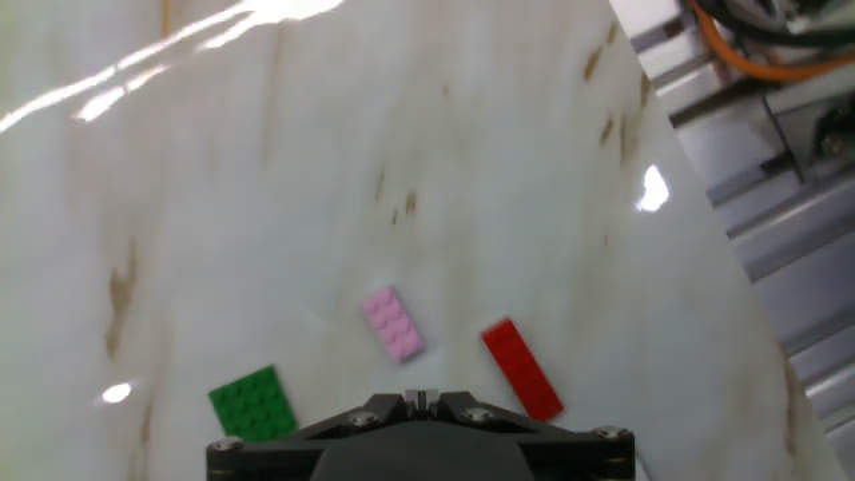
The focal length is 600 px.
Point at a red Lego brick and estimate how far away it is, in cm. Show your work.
Location: (512, 354)
Endpoints: (494, 325), (550, 418)
Apparent size = √((550 - 494)² + (418 - 325)²) = 109 px
Real size ≈ 5.1 cm
Distance = focal length × real size / apparent size = 600 × 5.1 / 109 = 28.1 cm
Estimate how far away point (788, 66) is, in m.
0.28
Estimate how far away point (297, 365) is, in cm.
28.9
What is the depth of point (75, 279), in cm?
28.8
